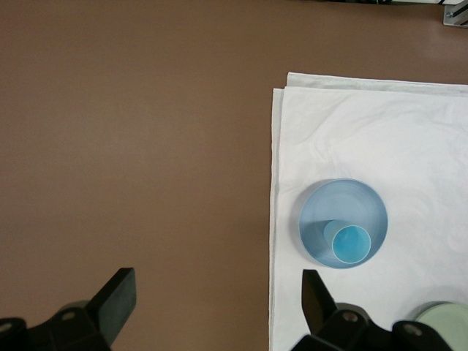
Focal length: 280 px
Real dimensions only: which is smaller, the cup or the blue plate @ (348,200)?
The cup.
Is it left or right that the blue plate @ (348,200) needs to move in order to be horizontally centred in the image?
Left.
